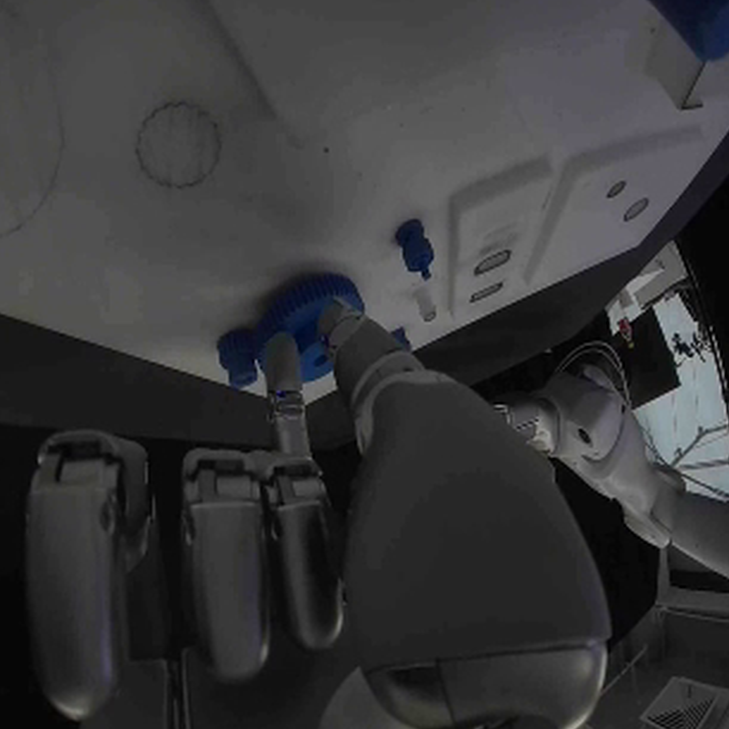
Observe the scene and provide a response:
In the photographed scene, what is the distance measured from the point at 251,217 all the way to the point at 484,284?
15.8cm

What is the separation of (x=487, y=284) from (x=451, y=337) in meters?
0.104

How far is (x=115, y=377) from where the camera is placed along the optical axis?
141mm

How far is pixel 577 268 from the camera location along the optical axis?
251 millimetres

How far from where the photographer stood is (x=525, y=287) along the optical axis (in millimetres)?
248

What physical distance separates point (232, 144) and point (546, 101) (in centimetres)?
11.1

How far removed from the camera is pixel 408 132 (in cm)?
9.9

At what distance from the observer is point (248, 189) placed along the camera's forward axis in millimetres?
95

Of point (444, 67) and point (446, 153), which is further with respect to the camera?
point (446, 153)

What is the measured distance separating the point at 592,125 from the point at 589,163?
0.021 metres

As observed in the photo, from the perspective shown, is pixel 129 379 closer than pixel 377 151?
No

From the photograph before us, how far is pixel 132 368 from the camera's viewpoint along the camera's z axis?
0.143m

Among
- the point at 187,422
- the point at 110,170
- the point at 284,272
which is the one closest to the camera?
the point at 110,170

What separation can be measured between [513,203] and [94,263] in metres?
0.172

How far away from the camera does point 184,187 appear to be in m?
0.083

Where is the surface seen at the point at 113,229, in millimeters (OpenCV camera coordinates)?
(-77, -36, 79)

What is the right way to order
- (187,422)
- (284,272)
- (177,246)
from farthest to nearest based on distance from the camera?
(187,422) > (284,272) > (177,246)

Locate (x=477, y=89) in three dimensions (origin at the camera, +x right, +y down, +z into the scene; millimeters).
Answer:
(37, -73, 90)

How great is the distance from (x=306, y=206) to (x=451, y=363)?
0.318 m

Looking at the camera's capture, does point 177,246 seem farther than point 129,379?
No

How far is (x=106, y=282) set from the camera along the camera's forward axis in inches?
3.65

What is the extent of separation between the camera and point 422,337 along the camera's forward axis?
0.277 m

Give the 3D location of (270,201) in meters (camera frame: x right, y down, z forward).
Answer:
(-0.031, -0.045, 0.103)
